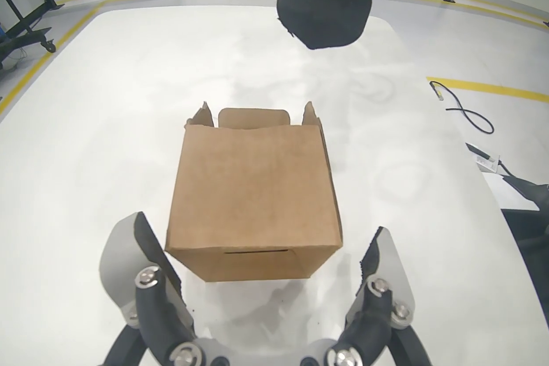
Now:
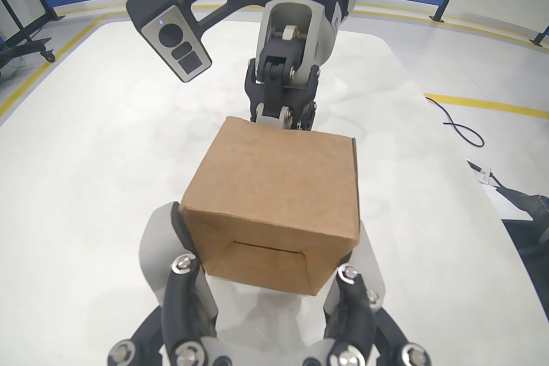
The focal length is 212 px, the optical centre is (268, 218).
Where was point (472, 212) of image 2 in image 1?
[471, 204]
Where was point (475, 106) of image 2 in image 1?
[486, 91]
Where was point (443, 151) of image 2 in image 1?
[444, 140]
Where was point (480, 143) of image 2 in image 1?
[490, 130]
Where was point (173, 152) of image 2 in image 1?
[167, 145]
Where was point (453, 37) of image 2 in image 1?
[464, 18]
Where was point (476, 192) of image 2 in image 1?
[477, 183]
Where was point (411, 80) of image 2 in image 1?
[415, 65]
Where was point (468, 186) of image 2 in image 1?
[468, 177]
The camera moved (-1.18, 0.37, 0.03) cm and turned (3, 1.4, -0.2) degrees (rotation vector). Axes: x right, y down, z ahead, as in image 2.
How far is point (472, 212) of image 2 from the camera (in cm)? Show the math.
Same point in image 1: (471, 204)
Lens distortion: too large to triangulate
Depth ≈ 20.7 cm
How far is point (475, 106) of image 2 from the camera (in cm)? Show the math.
Same point in image 1: (486, 91)
Lens distortion: too large to triangulate
Depth ≈ 134.7 cm
